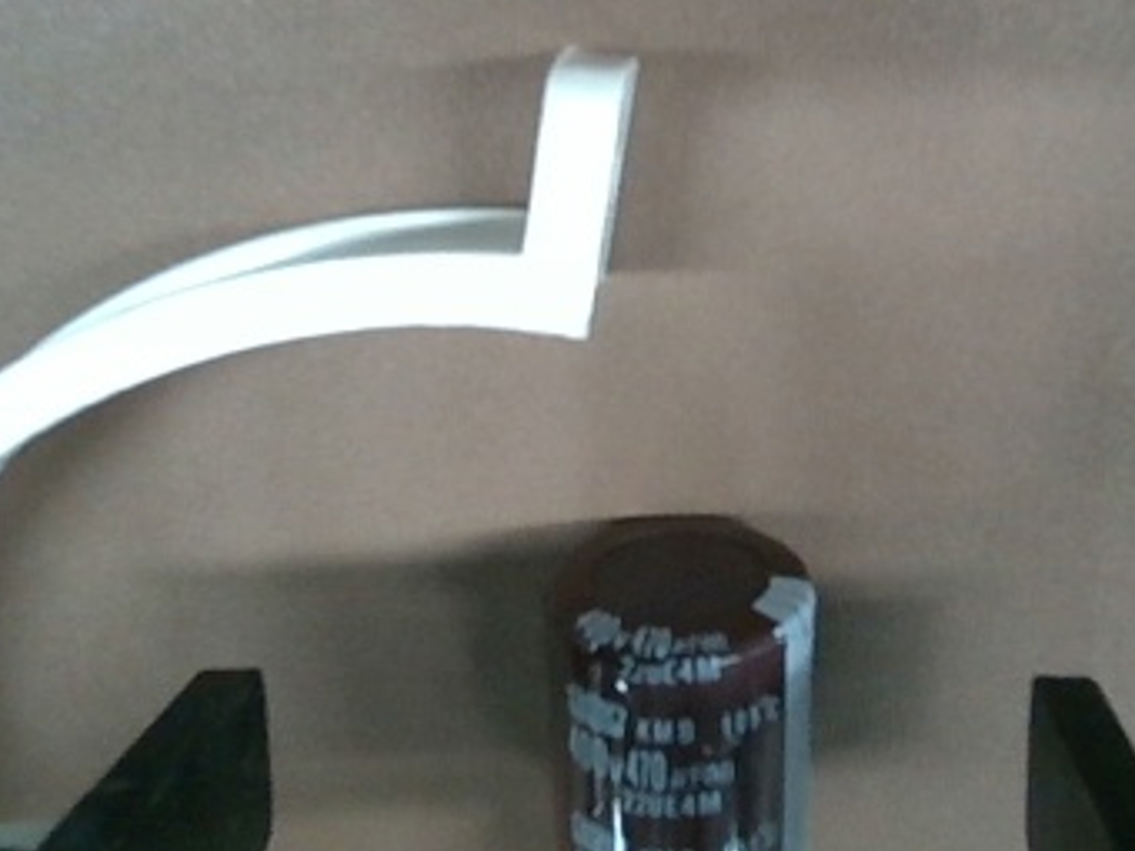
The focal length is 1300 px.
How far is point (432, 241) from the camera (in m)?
0.133
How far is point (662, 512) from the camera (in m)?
0.156
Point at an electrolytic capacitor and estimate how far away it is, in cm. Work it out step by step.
Position in the image: (679, 749)
Opposite edges: (555, 762), (809, 762)
Apparent span = 809 - 555 = 254 px
Real span ~ 2.7 cm
Distance = focal length * real span / apparent span = 1300 * 2.7 / 254 = 13.8 cm
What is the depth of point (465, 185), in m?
0.143
